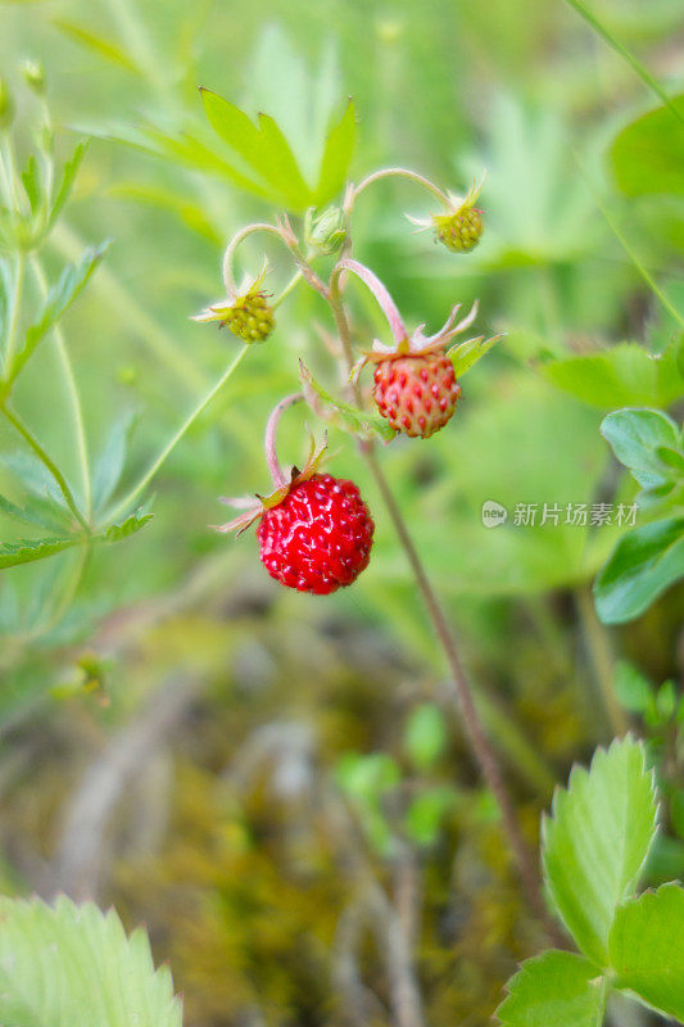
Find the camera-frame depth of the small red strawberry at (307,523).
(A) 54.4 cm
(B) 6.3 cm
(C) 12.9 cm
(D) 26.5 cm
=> C
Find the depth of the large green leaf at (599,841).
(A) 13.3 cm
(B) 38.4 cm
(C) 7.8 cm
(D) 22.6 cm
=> A
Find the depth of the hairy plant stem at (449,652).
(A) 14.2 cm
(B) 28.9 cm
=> A
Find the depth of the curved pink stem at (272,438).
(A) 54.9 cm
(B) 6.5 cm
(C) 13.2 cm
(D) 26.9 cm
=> C
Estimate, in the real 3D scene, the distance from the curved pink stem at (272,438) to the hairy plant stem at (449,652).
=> 3.2 cm.
